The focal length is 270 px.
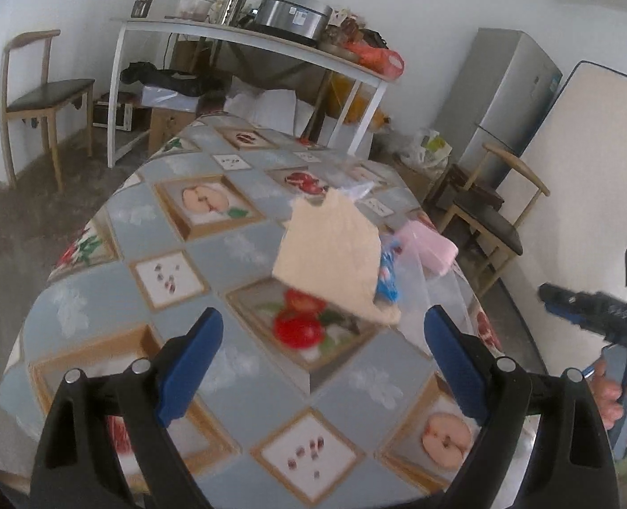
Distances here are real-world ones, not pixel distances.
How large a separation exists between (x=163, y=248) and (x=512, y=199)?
207.8 centimetres

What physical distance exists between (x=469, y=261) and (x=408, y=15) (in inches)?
76.78

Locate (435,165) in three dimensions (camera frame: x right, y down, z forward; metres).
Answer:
(0.861, -0.619, 1.727)

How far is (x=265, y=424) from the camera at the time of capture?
7.12 inches

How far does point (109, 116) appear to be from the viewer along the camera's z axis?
2.816ft

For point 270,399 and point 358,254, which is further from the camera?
point 358,254

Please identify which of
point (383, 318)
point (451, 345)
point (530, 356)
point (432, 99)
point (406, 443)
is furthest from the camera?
point (432, 99)

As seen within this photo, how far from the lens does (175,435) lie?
0.482ft

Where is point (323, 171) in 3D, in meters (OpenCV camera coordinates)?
(0.022, -0.179, 0.576)

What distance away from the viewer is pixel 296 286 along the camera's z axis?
0.736 feet

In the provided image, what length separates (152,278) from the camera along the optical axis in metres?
0.236

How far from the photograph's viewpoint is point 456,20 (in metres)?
1.406

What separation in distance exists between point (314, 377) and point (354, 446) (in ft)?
0.241

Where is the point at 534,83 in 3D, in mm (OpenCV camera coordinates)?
(1640, -1248, 1215)

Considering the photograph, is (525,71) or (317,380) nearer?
(317,380)

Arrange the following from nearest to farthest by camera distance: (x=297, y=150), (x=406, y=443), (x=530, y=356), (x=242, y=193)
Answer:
(x=406, y=443)
(x=242, y=193)
(x=297, y=150)
(x=530, y=356)

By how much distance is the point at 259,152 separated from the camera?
54.0cm

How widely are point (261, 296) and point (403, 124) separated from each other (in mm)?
2347

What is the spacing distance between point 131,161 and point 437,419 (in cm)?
152.2

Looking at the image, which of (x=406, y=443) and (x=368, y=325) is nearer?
(x=406, y=443)

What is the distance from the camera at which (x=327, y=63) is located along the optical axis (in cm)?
78.5

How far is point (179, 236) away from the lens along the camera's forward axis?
0.290 m

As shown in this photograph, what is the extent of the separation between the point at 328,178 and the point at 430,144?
178.0 cm
